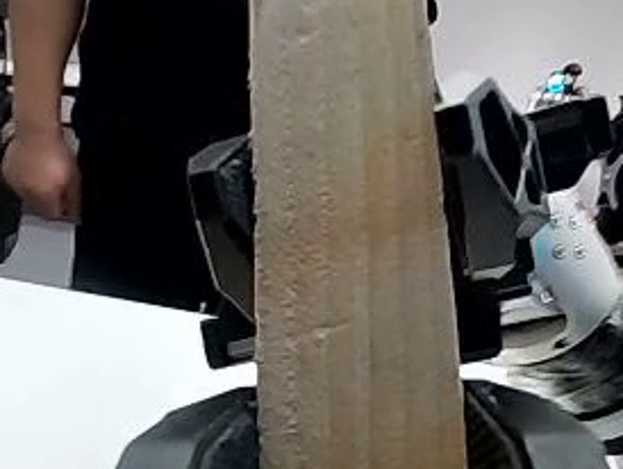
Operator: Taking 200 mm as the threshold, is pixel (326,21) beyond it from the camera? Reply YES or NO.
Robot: NO
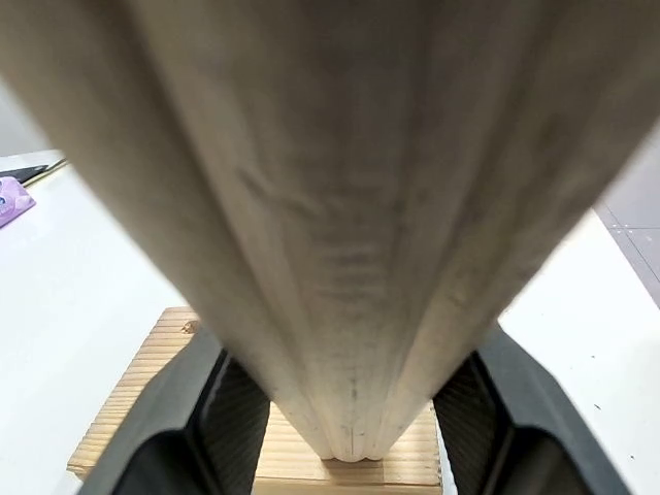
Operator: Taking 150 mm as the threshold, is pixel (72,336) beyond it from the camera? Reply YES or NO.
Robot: YES
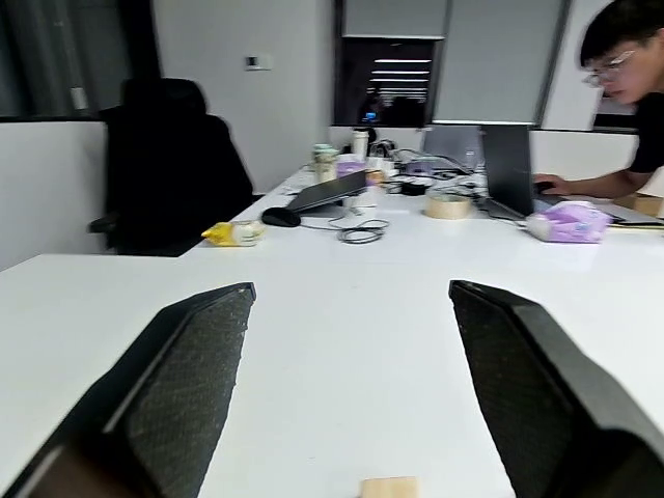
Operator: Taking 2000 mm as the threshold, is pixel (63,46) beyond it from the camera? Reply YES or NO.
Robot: NO
